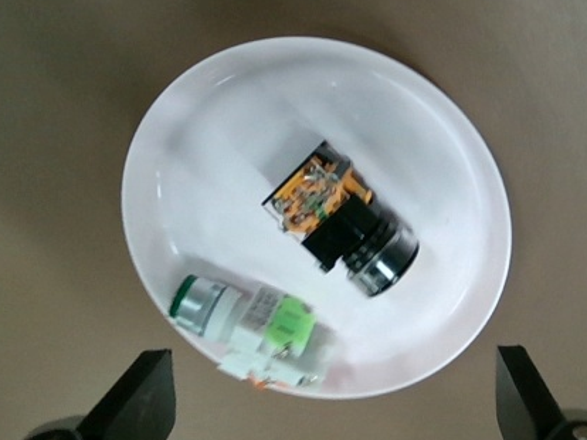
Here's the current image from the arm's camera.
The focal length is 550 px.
Image vertical correction to aim the jaws at the white plate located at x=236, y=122: Up.
the white plate left-right offset from the fingertips: 0.052 m to the left.
the white plate offset from fingertips along pointing direction: 0.104 m.
